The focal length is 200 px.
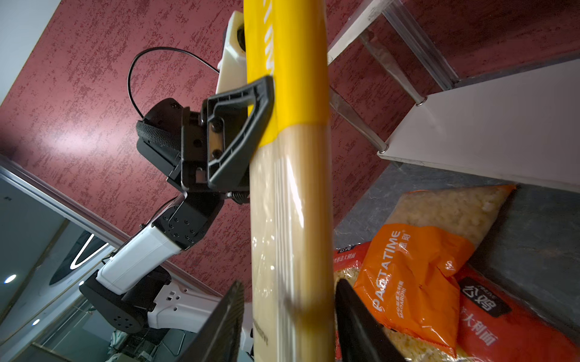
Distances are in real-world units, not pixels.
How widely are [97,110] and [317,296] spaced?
0.768 metres

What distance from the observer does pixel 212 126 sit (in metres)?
0.149

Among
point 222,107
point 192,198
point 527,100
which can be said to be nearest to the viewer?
point 222,107

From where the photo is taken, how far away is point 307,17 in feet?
0.247

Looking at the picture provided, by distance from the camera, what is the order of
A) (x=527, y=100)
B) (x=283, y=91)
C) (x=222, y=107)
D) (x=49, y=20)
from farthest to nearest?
(x=49, y=20) → (x=527, y=100) → (x=222, y=107) → (x=283, y=91)

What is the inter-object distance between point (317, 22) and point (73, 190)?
84.8 centimetres

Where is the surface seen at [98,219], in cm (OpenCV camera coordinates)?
(-58.0, 12.7, 62.8)

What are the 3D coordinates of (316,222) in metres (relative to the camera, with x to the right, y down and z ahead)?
(0.011, 0.016, 0.074)

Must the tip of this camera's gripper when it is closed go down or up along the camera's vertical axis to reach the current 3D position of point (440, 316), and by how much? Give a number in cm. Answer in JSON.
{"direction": "down", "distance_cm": 10.7}

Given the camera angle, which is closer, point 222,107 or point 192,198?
point 222,107

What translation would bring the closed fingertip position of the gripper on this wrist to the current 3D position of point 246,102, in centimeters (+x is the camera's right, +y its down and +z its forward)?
(-2.3, -9.1, 2.5)

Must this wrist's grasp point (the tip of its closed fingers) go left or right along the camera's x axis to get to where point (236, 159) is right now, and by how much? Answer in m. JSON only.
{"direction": "left", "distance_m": 0.030}

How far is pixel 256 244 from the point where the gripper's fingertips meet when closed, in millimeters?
34

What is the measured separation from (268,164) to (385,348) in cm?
7.7

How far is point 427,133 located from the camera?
0.462 metres

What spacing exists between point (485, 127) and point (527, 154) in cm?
9.4

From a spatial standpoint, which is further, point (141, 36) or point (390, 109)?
point (390, 109)

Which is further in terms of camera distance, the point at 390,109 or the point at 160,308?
the point at 390,109

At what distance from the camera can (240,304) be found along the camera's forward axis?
8.7 cm

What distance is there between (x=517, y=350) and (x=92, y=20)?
967 mm

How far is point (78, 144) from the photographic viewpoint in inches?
23.12

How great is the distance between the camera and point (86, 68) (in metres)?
0.550

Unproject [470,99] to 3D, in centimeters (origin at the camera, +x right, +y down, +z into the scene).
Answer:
(37.9, -14.7, 41.9)

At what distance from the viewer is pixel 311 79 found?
0.248ft

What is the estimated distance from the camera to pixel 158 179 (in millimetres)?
629

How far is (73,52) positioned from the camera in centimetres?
54.0

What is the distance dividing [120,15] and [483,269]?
919 millimetres
